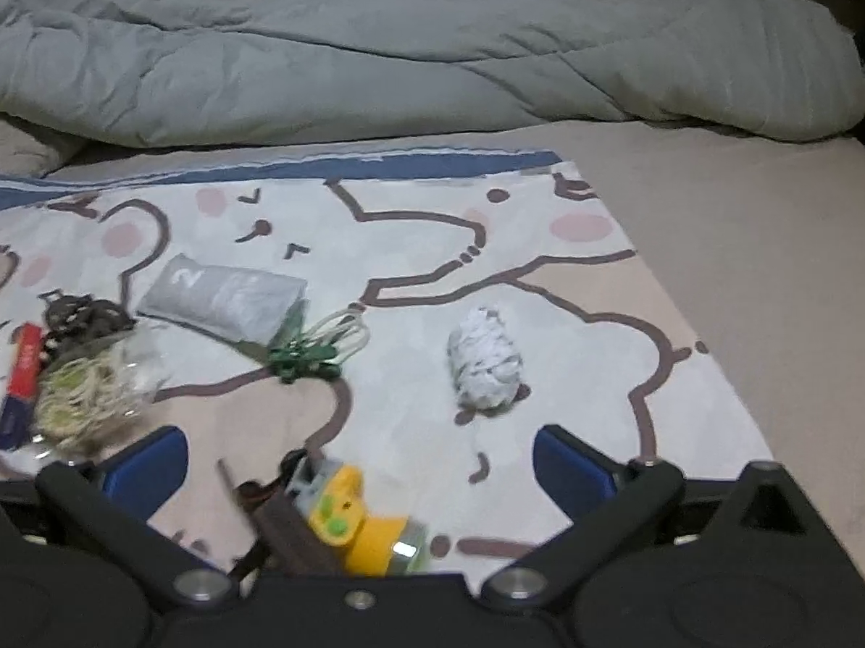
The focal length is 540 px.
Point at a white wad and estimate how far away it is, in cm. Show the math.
Location: (485, 360)
Edge pixels: (450, 370), (519, 352)
Apparent size = sqrt((519 - 450)^2 + (370 - 352)^2) = 71 px
Actual size ≈ 5.0 cm
Depth = focal length * actual size / apparent size = 540 * 5.0 / 71 = 38.0 cm
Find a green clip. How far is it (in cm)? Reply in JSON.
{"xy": [303, 356], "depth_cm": 38.1}
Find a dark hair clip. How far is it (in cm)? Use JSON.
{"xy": [88, 318], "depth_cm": 38.7}
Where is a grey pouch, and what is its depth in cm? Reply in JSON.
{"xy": [227, 295], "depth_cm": 42.2}
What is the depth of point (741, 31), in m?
0.73
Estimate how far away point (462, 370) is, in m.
0.36
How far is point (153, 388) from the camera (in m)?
0.37
